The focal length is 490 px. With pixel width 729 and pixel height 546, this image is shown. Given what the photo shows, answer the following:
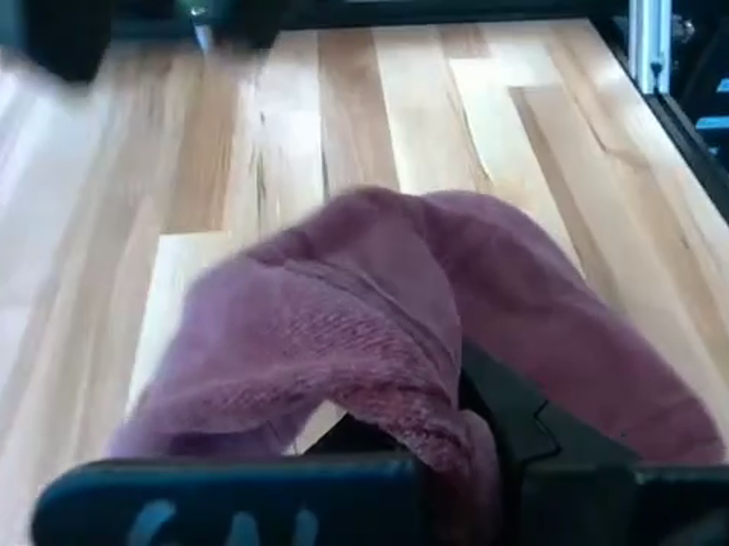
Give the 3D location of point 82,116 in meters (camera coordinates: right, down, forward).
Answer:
(-0.184, -0.103, 0.338)

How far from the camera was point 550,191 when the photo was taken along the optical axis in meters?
0.287

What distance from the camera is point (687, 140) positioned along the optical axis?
1.019 ft

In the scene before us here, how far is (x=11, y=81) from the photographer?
1.195 feet

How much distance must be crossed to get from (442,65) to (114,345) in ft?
0.942

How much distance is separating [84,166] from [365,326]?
29.4 cm

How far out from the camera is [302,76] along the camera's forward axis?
36.0cm

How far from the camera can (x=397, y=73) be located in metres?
0.361

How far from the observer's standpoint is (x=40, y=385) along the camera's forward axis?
0.747 ft

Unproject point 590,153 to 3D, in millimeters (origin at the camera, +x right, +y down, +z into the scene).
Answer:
(145, -77, 305)

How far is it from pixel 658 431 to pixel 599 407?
0.055 ft

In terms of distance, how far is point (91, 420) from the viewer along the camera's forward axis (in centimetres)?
21.7

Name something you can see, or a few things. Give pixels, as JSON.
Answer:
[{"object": "knit", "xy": [418, 349]}]

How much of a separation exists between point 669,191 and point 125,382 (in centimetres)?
31.3

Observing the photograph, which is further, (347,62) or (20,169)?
(347,62)

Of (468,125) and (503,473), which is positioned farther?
(468,125)

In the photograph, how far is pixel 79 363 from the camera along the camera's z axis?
0.233 metres

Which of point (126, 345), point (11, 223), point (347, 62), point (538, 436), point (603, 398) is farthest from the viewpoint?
point (347, 62)
